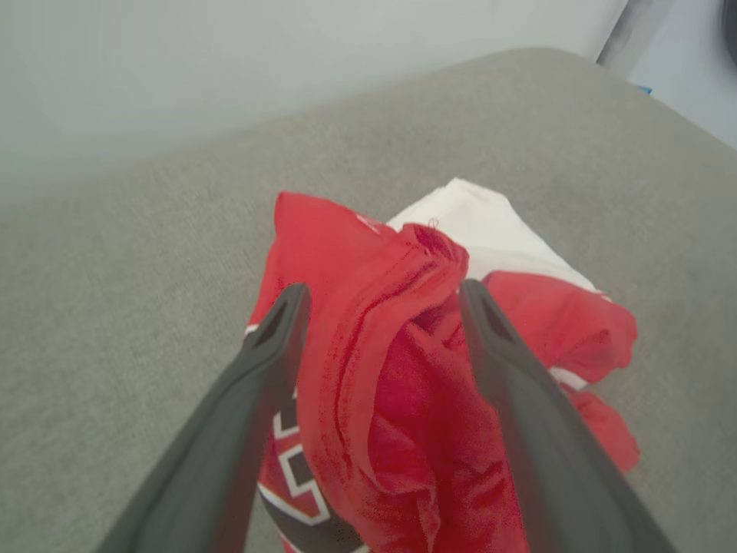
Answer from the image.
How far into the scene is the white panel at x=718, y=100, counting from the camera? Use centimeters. It's roughly 91.9 centimeters from the lens.
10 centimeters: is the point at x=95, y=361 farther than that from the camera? yes
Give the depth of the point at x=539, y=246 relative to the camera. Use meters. I'd say 0.252 meters.
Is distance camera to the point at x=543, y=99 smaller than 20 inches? yes
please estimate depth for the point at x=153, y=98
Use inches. It's roughly 16.7 inches from the lens.
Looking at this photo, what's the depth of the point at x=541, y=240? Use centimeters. 25.6 centimeters or so.
